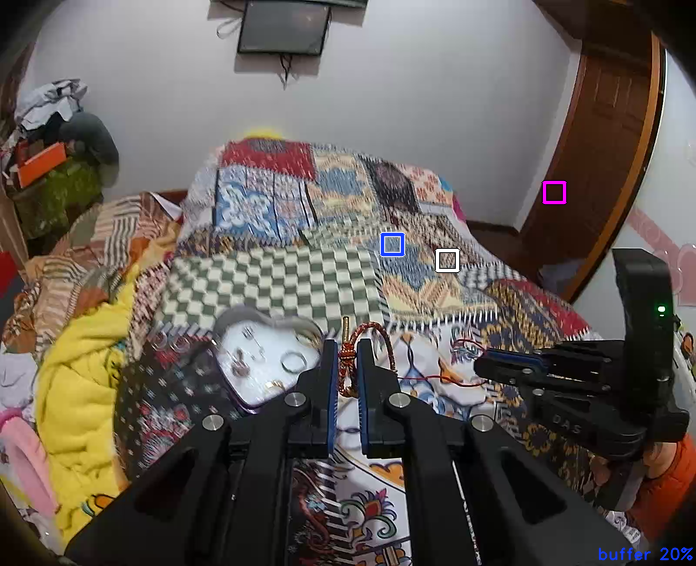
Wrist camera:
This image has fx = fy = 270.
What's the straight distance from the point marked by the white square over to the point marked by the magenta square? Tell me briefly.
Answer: About 1.807 m, straight-line.
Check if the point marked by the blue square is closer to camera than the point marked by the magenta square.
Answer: Yes.
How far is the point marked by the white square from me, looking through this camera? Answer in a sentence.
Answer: The depth is 0.571 m.
